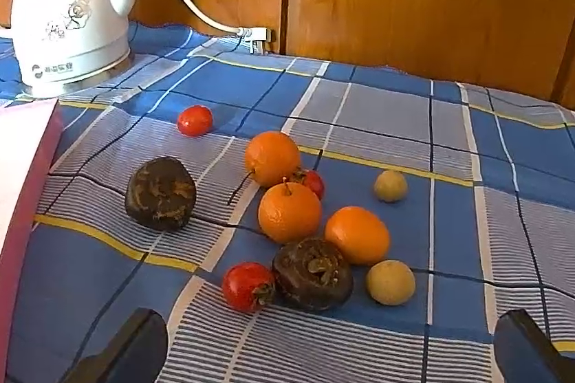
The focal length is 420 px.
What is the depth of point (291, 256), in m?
0.230
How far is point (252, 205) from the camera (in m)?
0.292
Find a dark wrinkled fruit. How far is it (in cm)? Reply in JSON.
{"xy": [160, 197], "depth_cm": 25.2}
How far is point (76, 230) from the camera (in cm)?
24.0
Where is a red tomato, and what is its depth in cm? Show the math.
Position in the image: (248, 285)
Endpoints: (222, 287), (274, 287)
Size in the image = 274 − 222 = 52 px
Actual size ≈ 2.8 cm
Distance from the camera = focal length × actual size ÷ size in the image = 420 × 2.8 ÷ 52 = 22.6 cm
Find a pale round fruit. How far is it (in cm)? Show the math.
Position in the image: (390, 281)
Endpoints: (366, 282), (415, 282)
Size in the image = 415 − 366 = 49 px
Actual size ≈ 2.7 cm
Distance from the camera = focal length × actual size ÷ size in the image = 420 × 2.7 ÷ 49 = 23.1 cm
